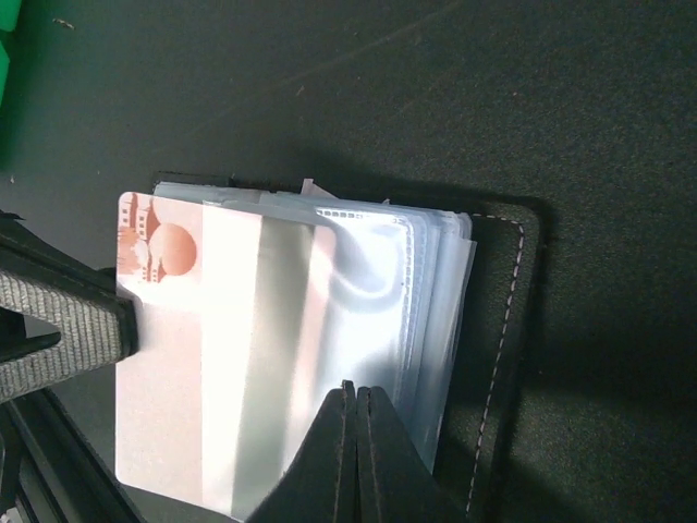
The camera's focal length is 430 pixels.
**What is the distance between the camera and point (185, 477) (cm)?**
11.5 centimetres

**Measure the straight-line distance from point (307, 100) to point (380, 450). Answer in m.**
0.100 metres

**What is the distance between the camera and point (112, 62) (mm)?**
214 millimetres

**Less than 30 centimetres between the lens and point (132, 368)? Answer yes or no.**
Yes

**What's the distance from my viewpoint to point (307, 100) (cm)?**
12.8 centimetres

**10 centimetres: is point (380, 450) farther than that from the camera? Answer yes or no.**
No

